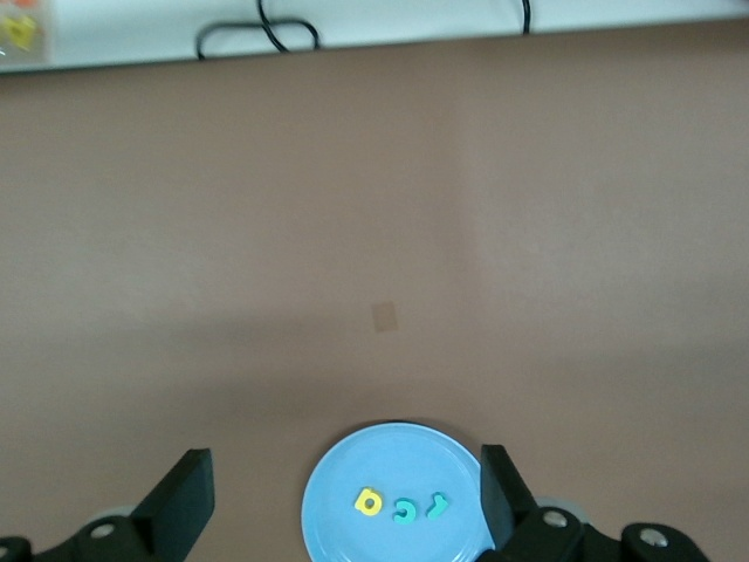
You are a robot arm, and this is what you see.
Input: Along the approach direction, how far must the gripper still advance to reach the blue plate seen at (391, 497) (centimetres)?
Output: 29.3
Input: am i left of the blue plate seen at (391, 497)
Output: Yes
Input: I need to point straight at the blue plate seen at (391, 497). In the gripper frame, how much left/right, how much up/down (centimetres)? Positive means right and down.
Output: [2.4, 18.5]
